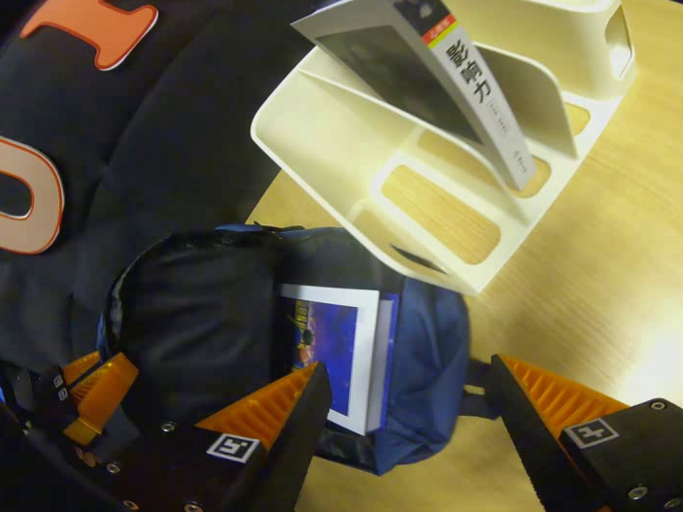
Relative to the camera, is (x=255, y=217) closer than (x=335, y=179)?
No

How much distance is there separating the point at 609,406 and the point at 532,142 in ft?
0.918

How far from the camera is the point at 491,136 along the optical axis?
0.186 m

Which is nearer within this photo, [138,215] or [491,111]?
[491,111]

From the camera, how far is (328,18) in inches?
6.17

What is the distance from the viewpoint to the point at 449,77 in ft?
0.474

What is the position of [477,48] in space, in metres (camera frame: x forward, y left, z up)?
(0.163, -0.092, 0.172)

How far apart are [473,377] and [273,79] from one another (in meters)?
0.505

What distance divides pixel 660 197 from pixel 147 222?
66.1cm

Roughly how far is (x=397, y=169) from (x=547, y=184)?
18.3cm

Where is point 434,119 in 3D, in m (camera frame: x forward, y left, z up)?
(0.232, -0.076, 0.132)

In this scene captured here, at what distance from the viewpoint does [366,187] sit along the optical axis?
0.381 metres

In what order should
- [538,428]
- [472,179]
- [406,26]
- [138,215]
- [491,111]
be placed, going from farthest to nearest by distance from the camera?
[138,215] → [472,179] → [491,111] → [406,26] → [538,428]

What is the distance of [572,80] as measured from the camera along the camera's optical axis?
204mm

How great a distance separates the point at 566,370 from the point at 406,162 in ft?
1.031

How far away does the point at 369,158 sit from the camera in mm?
361

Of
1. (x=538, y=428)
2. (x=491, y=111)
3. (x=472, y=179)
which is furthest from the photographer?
(x=472, y=179)

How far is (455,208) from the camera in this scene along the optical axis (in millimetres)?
306

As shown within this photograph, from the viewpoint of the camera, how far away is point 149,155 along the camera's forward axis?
1.225 ft

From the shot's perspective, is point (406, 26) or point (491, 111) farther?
point (491, 111)

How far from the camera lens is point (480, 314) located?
0.881ft

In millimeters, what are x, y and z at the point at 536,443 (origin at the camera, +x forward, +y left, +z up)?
(73, -62, -77)

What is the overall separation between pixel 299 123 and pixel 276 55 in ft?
0.619
